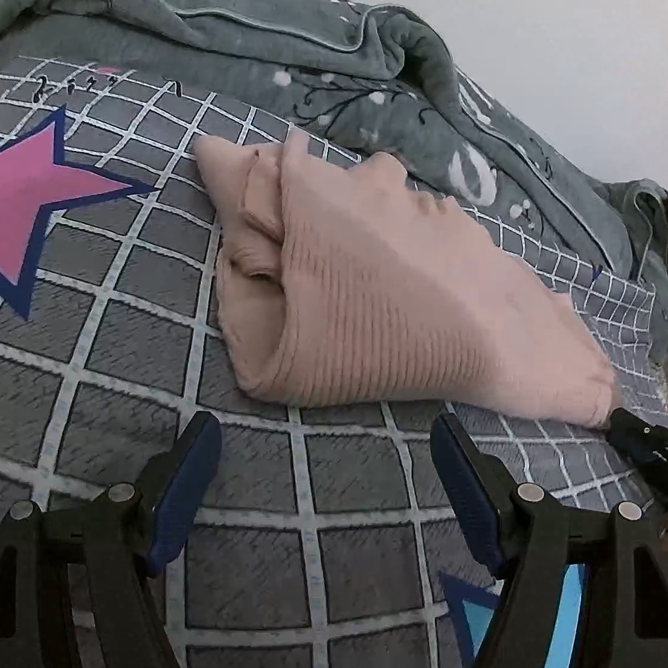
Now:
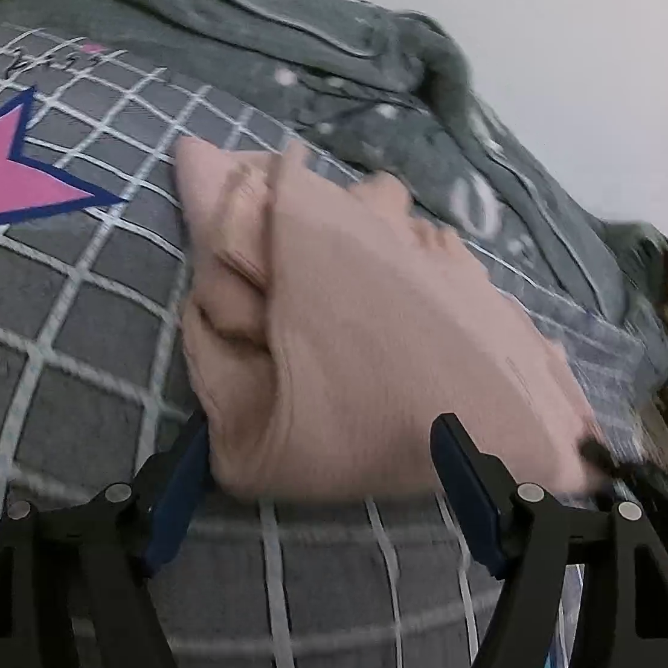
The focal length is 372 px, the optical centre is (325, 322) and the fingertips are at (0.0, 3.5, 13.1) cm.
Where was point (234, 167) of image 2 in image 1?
[248, 155]
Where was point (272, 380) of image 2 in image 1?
[284, 317]
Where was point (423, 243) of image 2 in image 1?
[424, 211]
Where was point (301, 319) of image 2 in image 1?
[309, 273]
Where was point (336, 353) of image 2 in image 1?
[340, 299]
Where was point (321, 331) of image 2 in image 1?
[326, 282]
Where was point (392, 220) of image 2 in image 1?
[393, 192]
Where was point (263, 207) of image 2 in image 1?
[277, 182]
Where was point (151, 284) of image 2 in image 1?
[189, 246]
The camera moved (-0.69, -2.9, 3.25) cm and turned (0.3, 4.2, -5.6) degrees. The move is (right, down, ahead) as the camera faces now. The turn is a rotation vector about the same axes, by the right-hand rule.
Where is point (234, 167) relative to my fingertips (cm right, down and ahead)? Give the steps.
In image 1: (248, 155)
Lens distortion: too large to triangulate
Depth ≈ 19.2 cm
Right of the camera ≈ -5.1 cm
Down from the camera ≈ -8.8 cm
From the fingertips = (right, down, depth) − fingertips = (-5.1, -8.8, 19.2) − (0.0, 3.5, 13.1) = (-5.1, -12.3, 6.1) cm
Between the fingers? no
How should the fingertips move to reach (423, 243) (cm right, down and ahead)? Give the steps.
In image 1: (424, 211)
Lens distortion: too large to triangulate
Depth ≈ 32.4 cm
Right of the camera ≈ 8.8 cm
Down from the camera ≈ -7.2 cm
From the fingertips = (right, down, depth) − fingertips = (8.8, -7.2, 32.4) − (0.0, 3.5, 13.1) = (8.8, -10.7, 19.3) cm
Between the fingers? no
